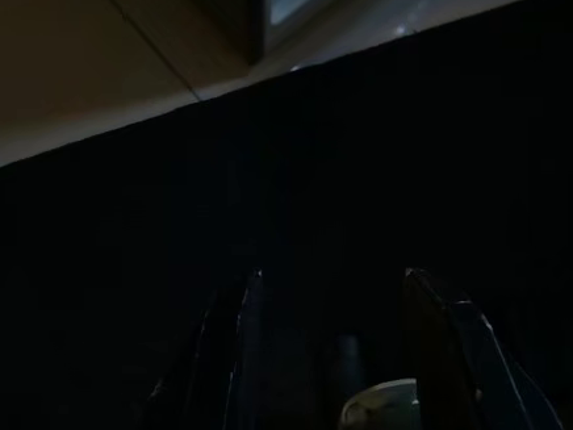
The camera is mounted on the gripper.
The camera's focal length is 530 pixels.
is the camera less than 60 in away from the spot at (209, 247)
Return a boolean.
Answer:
true
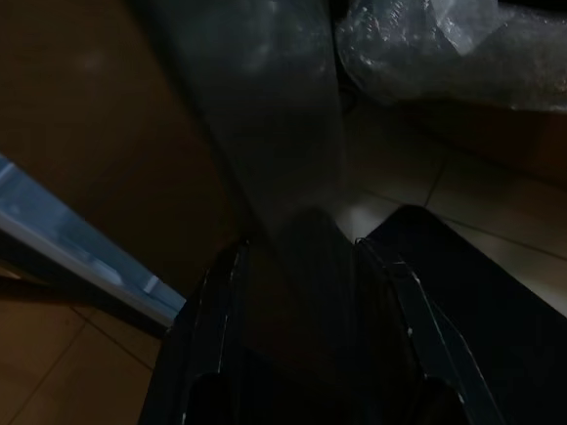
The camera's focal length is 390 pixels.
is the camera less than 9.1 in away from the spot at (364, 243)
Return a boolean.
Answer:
true
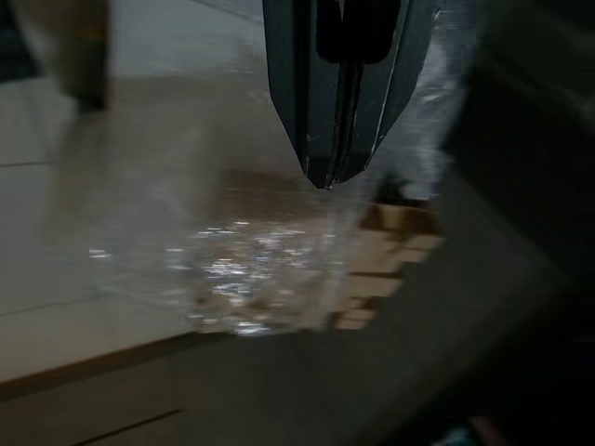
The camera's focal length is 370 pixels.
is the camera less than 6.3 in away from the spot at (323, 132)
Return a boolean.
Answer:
true
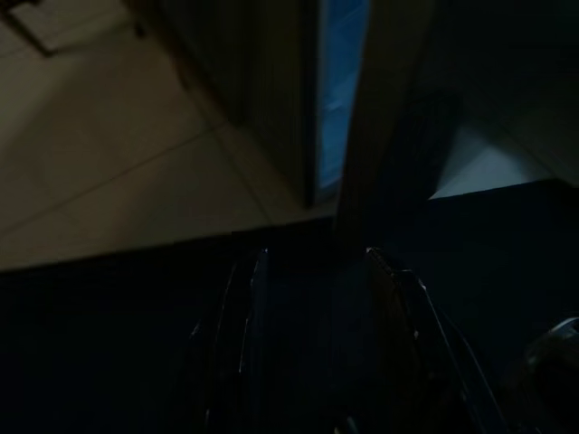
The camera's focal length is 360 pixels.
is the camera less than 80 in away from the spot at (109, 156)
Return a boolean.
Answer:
true
